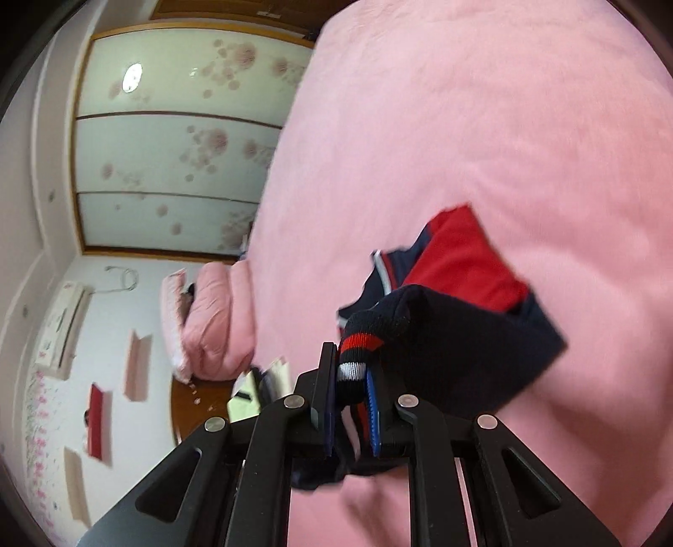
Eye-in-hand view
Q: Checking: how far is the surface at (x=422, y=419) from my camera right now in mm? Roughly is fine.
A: Roughly 65mm from the viewpoint.
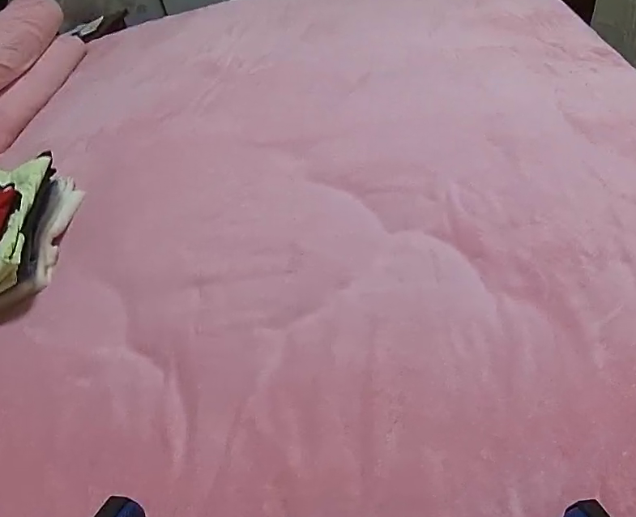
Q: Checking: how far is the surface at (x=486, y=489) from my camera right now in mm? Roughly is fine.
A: Roughly 427mm from the viewpoint.
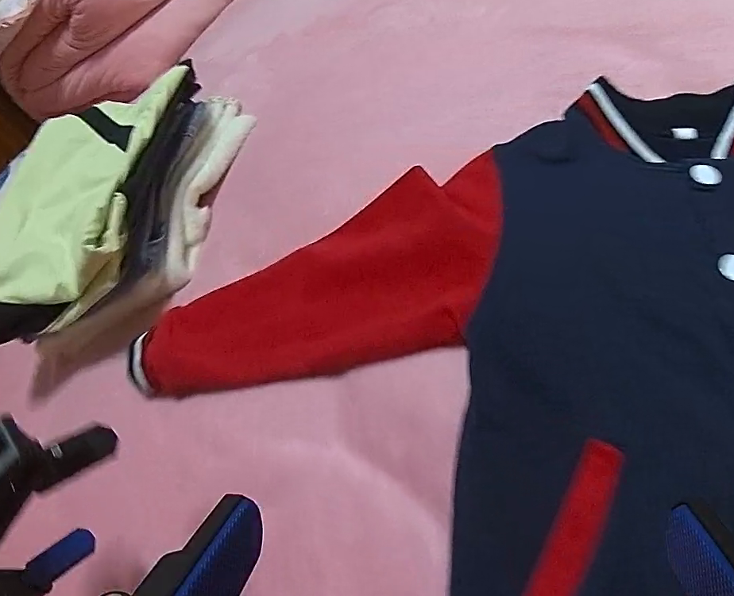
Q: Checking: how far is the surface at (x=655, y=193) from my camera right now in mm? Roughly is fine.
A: Roughly 338mm from the viewpoint.
